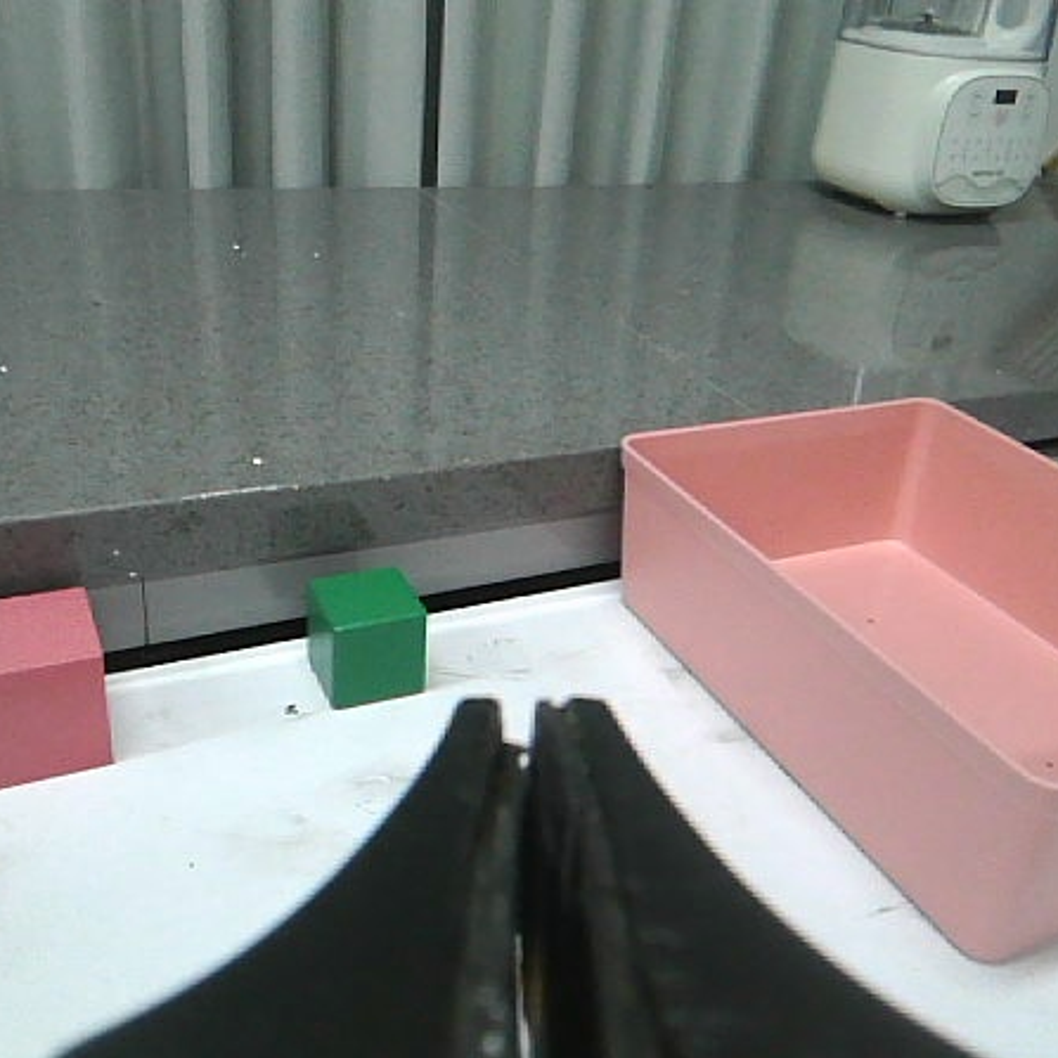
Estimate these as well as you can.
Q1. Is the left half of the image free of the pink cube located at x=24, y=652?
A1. No

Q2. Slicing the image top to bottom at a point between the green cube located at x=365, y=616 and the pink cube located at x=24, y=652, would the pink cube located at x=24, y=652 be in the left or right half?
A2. Left

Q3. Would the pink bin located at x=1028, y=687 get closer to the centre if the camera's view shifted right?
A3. Yes

